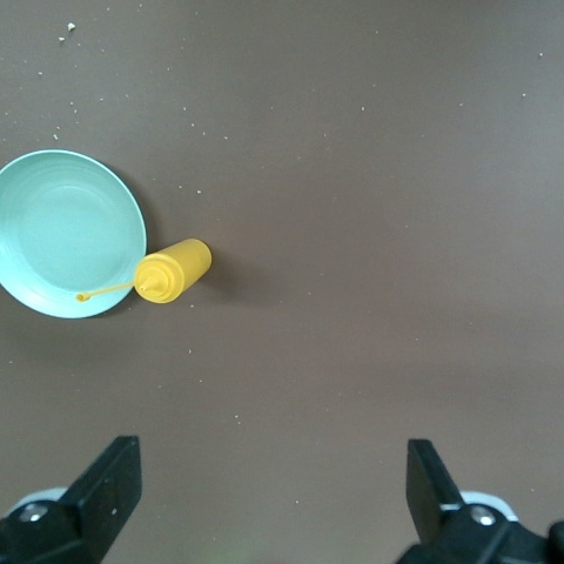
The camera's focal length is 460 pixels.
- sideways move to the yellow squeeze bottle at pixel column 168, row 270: 0.119 metres to the left
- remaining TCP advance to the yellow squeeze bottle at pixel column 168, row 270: 0.272 metres
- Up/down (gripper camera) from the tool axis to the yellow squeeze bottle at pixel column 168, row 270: Up
